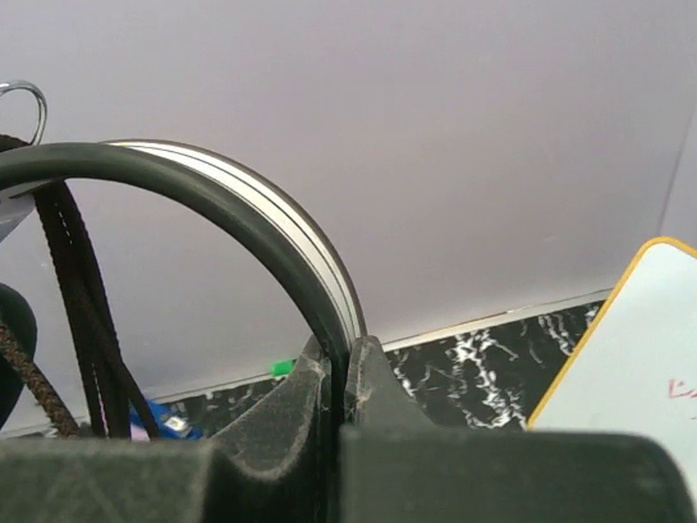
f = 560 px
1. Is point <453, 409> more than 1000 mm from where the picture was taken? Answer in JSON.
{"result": false}
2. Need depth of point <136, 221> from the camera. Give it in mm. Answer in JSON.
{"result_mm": 634}
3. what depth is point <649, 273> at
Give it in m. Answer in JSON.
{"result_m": 0.55}
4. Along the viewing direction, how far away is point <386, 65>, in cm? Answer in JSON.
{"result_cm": 56}
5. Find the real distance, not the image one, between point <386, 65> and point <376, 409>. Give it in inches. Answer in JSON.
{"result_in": 21}
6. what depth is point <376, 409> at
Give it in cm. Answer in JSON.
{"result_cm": 9}
